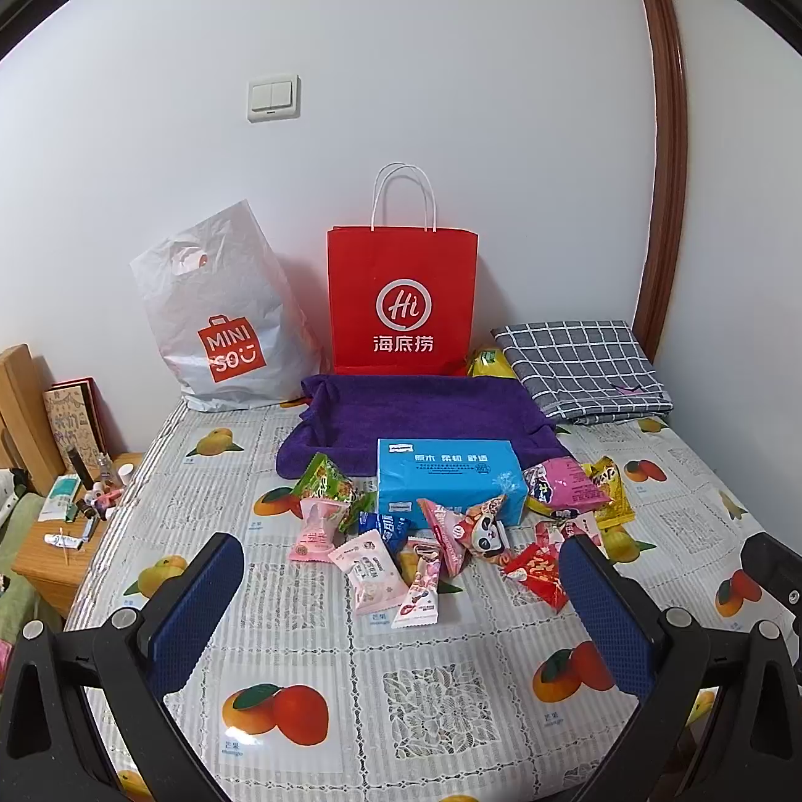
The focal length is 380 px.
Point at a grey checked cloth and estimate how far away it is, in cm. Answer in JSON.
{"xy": [585, 371], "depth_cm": 64.6}
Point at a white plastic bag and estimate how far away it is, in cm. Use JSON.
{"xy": [235, 338], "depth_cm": 51.2}
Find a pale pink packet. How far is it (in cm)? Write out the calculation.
Position in the image: (362, 558)
Edge pixels: (352, 583), (393, 562)
Size in pixels = √((393 − 352)² + (583 − 562)²) = 46 px
Real size ≈ 4.1 cm
Depth = focal length × real size ÷ size in pixels = 380 × 4.1 ÷ 46 = 33.9 cm
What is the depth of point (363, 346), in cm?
59.1
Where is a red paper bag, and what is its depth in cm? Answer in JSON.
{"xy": [400, 285], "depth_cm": 53.7}
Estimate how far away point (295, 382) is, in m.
0.58
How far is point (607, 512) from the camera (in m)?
0.39
